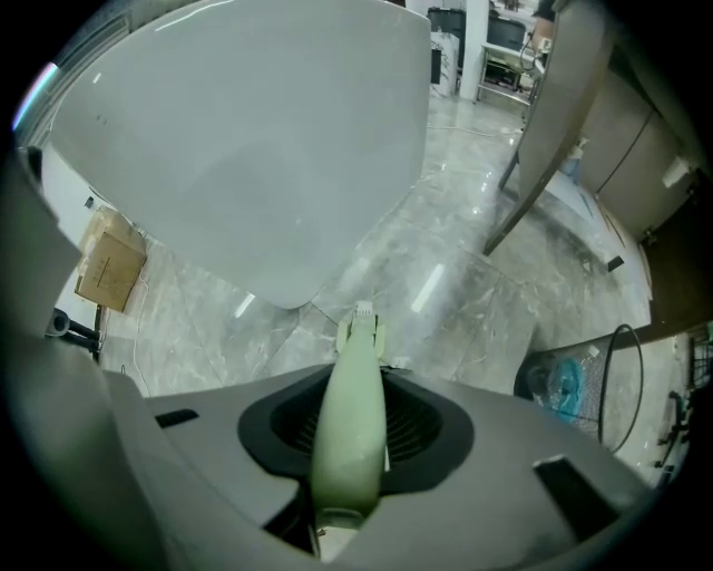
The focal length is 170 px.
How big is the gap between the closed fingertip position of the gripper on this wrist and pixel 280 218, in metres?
0.25

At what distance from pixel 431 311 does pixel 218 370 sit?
0.69 meters

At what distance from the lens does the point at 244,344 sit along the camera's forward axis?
0.46 metres

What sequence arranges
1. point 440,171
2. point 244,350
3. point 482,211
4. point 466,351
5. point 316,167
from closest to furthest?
point 316,167, point 466,351, point 244,350, point 482,211, point 440,171

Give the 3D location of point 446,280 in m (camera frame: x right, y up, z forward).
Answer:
(0.251, 0.008, 0.443)

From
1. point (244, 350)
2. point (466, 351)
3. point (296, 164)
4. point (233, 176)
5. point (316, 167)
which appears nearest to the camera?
point (233, 176)

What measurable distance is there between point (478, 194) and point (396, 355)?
68.3cm

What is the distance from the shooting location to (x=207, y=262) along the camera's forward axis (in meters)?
0.21

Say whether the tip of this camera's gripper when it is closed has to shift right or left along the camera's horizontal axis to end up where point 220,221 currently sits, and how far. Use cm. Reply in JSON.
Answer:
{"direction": "left", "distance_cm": 17.9}

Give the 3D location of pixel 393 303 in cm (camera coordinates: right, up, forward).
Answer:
(9.7, -5.5, 44.2)

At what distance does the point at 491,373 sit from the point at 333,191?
0.58 meters

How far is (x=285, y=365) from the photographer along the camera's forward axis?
16.47 inches

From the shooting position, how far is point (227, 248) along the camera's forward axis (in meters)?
0.22

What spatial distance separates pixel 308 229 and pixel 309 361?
0.33 metres

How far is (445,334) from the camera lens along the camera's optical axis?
393 mm

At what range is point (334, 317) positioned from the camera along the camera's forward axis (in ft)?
1.48

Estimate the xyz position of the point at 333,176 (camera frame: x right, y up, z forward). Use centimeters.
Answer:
(-4.6, 20.7, 29.3)

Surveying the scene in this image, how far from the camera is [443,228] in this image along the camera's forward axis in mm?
509

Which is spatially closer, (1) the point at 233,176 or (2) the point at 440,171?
(1) the point at 233,176

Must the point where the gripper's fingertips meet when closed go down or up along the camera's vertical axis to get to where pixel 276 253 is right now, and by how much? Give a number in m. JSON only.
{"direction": "up", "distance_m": 0.109}

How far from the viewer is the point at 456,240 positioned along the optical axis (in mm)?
485

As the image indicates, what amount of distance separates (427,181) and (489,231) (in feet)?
1.05

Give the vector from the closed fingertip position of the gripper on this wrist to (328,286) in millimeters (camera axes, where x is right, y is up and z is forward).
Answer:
(-79, 45, 383)

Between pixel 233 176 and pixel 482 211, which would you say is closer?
pixel 233 176

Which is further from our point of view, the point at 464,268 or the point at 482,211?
the point at 482,211

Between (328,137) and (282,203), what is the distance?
13.6cm

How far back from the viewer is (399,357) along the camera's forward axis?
1.279 feet
